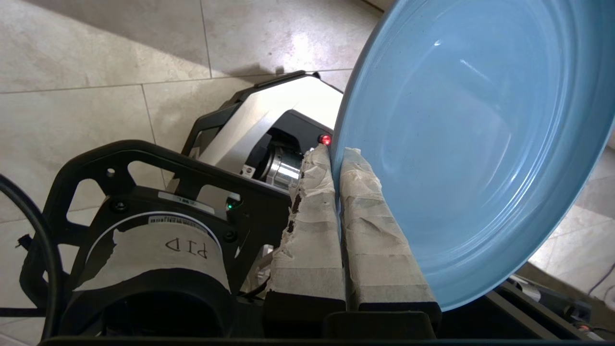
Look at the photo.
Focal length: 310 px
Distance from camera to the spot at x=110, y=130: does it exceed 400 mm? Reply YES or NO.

YES

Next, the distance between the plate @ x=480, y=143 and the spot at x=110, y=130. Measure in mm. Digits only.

901

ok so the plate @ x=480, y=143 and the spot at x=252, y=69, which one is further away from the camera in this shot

spot at x=252, y=69

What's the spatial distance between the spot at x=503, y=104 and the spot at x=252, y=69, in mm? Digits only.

799

